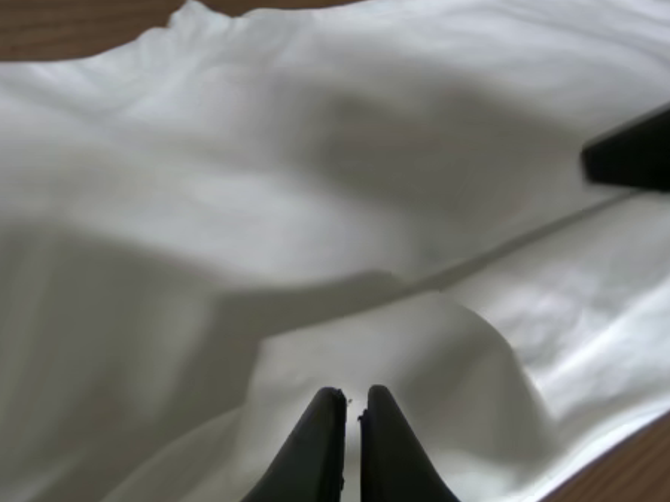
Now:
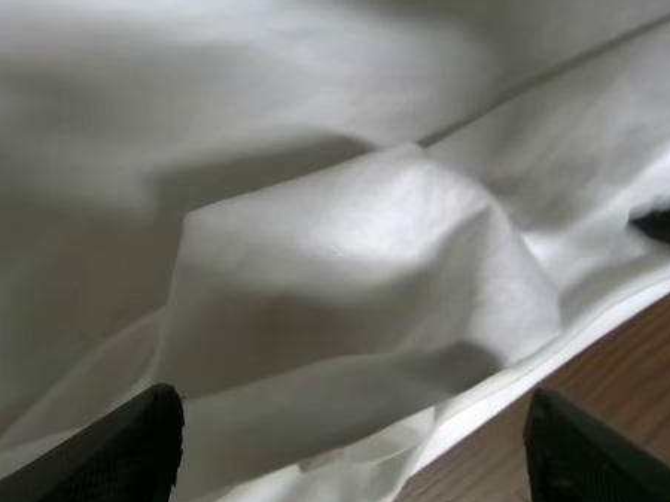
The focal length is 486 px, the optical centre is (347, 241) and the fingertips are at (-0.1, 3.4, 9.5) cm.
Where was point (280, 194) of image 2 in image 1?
[342, 327]
